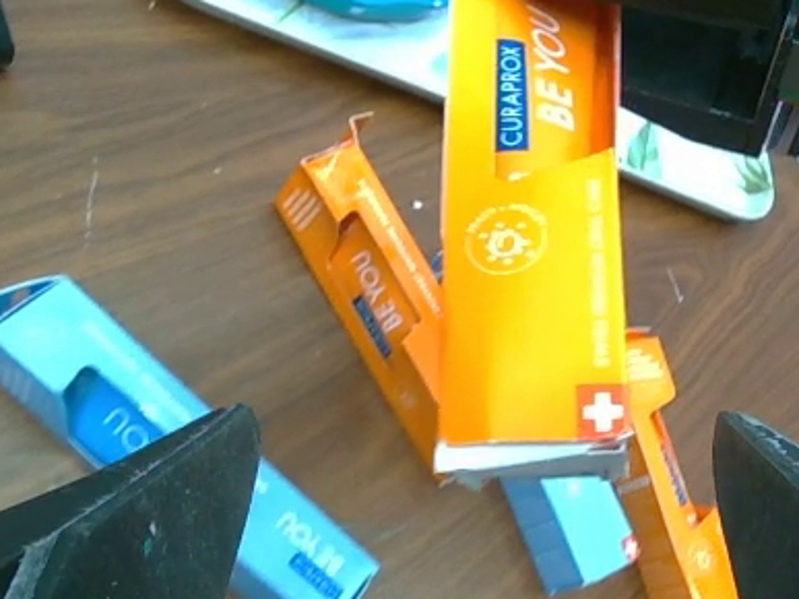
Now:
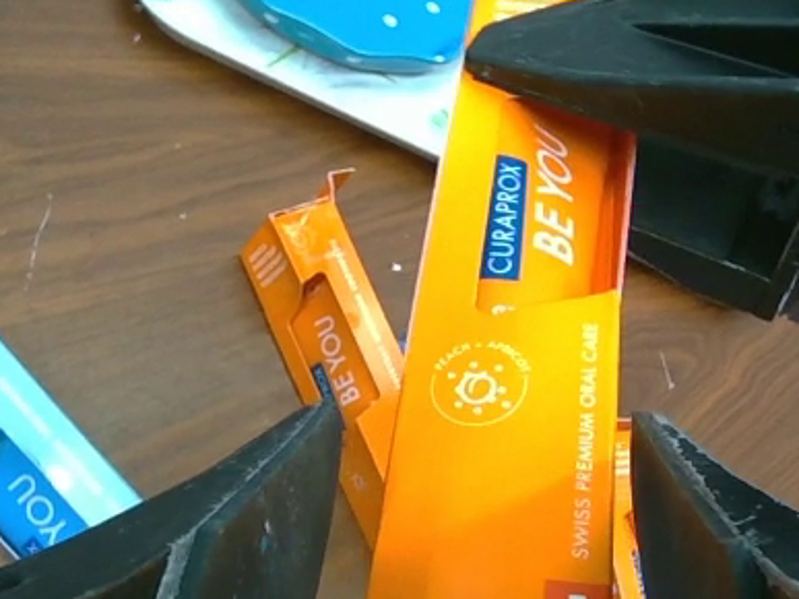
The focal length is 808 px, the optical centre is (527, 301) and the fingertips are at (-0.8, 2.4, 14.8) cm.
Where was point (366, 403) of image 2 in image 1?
[408, 327]
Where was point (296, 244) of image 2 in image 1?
[328, 186]
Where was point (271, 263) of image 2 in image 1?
[306, 207]
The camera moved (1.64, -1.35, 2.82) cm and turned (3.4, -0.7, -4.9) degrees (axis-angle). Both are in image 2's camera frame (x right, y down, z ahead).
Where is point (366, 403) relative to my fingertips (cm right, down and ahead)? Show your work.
Same point in image 1: (408, 327)
Lens distortion: small
With the camera's turn undone = (408, 327) rotated by (-3.4, 0.7, 4.9) degrees = (414, 365)
Disparity in x = 414 - 366 = 48 px
Pixels from centre = 414 - 527 = -113 px
Depth = (focal length × move right - pixels from centre × move ahead) / disparity = (808 × 1.64 - (-113) × 2.82) / 48 = (1325.12 - (-318.66)) / 48 = 1643.78 / 48 = 34.2 cm
Right of the camera = (x - centre x) × depth / focal length = (366 - 527) × 34.2 / 808 = -6.8 cm
Down from the camera = (y - centre y) × depth / focal length = (403 - 301) × 34.2 / 808 = 4.3 cm
Offset = (right, down, depth) - fingertips = (-6.8, 4.3, 34.2) - (-0.8, 2.4, 14.8) = (-6.0, 1.9, 19.4) cm
Between the fingers? no
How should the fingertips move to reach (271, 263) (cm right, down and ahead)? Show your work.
Same point in image 1: (306, 207)
Lens distortion: small
With the camera's turn undone = (306, 207) rotated by (-3.4, 0.7, 4.9) degrees = (325, 238)
Disparity in x = 325 - 271 = 54 px
Pixels from centre = 325 - 527 = -202 px
Depth = (focal length × move right - pixels from centre × move ahead) / disparity = (808 × 1.64 - (-202) × 2.82) / 54 = (1325.12 - (-569.64)) / 54 = 1894.76 / 54 = 35.1 cm
Right of the camera = (x - centre x) × depth / focal length = (271 - 527) × 35.1 / 808 = -11.1 cm
Down from the camera = (y - centre y) × depth / focal length = (263 - 301) × 35.1 / 808 = -1.7 cm
Offset = (right, down, depth) - fingertips = (-11.1, -1.7, 35.1) - (-0.8, 2.4, 14.8) = (-10.3, -4.1, 20.3) cm
Between the fingers? no
